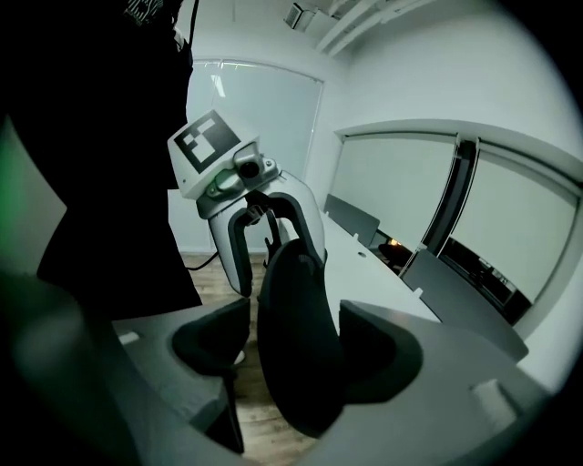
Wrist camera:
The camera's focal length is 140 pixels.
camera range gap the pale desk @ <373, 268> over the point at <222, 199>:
2 feet
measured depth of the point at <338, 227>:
5 feet
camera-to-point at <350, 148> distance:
5 feet
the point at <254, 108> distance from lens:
4 feet
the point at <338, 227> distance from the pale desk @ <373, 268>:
2 feet
